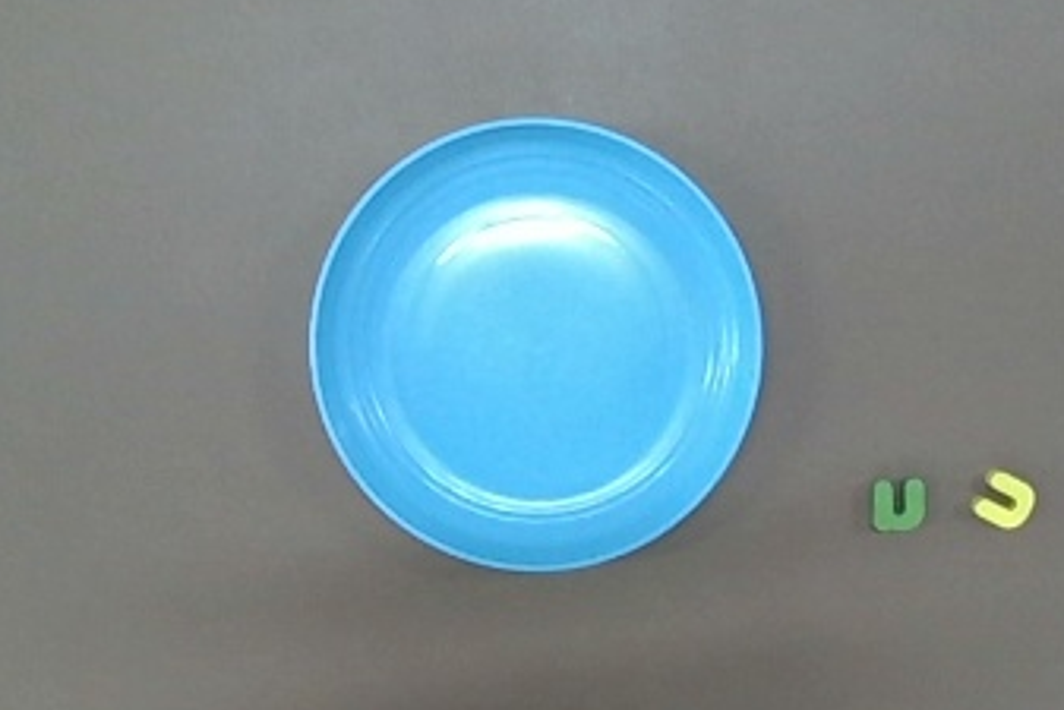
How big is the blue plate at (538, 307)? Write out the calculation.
Physical span ≈ 19.6 cm
Opposite edges: (310, 345), (759, 345)
Span in the image = 759 − 310 = 449 px
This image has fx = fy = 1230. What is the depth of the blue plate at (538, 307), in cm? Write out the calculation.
Distance = focal length × physical span ÷ span in the image = 1230 × 19.6 ÷ 449 = 53.7 cm
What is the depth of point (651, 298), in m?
0.55
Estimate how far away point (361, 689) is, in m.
0.58
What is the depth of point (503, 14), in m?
0.53
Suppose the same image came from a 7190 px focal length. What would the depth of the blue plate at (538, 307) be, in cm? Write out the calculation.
Distance = focal length × physical span ÷ span in the image = 7190 × 19.6 ÷ 449 = 313.9 cm
